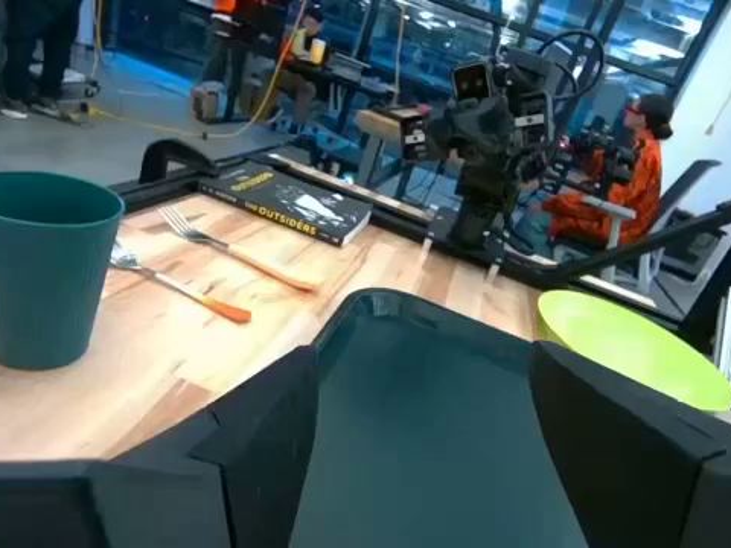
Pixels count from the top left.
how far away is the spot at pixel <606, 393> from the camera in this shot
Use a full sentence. From the viewpoint of this photo, the spot at pixel <606, 393> is 76 millimeters away.
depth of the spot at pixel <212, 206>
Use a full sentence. The spot at pixel <212, 206> is at a depth of 636 millimeters.
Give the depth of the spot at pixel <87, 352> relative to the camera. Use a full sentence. The distance from the camera to the spot at pixel <87, 352> is 336 millimeters.
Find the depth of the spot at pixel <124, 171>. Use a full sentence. From the viewpoint of this photo, the spot at pixel <124, 171> is 2937 millimeters away.
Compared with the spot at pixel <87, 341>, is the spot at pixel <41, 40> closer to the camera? No.
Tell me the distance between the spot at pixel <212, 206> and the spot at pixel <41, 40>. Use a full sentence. Measured in 3D, the distance from the spot at pixel <212, 206> to the spot at pixel <41, 40> is 3495 millimeters.
